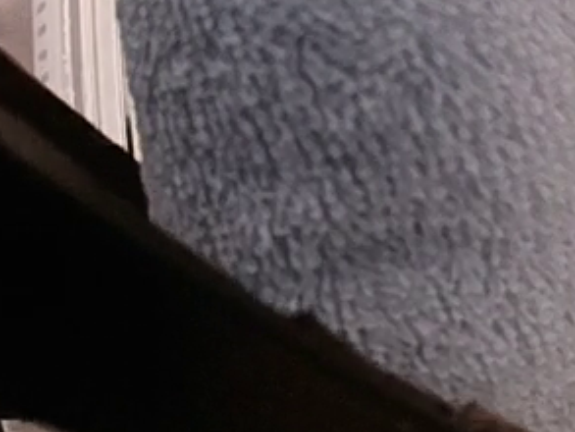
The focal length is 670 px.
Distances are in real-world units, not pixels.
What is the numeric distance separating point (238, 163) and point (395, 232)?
0.050 feet

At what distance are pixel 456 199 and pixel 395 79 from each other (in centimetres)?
1.2

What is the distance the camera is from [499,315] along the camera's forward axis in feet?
0.196

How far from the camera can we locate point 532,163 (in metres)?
0.059

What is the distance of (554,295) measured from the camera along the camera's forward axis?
0.202 feet

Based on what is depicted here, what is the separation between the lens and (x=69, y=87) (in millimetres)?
267

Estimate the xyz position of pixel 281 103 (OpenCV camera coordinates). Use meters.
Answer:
(-0.001, -0.010, 0.057)

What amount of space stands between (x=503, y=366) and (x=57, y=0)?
26.9 centimetres

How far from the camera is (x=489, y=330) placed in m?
0.060

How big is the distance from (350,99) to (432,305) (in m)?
0.020

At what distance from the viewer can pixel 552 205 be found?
60 millimetres

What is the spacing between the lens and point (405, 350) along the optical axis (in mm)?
59

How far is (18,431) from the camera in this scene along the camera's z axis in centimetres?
56.8

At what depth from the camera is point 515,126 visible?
58 mm

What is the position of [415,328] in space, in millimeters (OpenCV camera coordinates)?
(11, 10, 59)

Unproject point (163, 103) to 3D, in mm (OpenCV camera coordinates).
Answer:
(-12, -10, 62)
